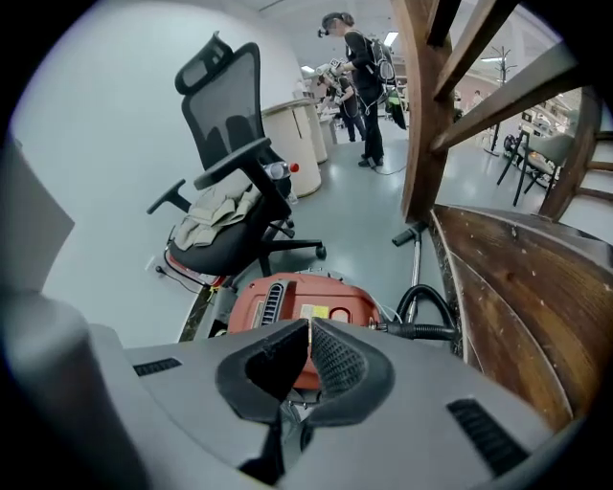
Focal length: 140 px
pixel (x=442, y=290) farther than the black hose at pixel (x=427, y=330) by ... 0.268 m
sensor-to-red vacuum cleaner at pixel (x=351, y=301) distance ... 0.246 m
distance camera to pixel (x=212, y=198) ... 0.534 m
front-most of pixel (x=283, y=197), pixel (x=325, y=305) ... pixel (x=325, y=305)
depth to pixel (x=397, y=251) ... 0.740 m
